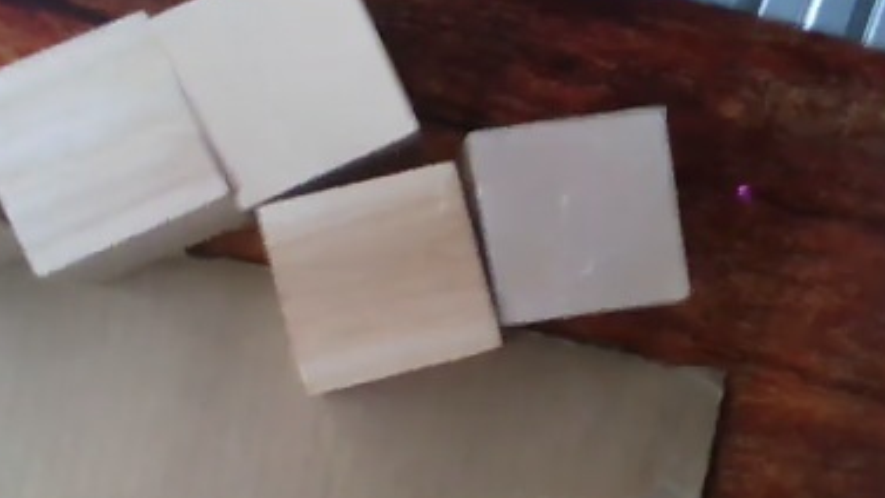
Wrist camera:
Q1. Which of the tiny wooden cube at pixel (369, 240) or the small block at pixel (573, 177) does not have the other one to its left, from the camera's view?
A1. the tiny wooden cube

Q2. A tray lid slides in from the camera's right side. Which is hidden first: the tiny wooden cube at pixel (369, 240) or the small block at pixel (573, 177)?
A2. the small block

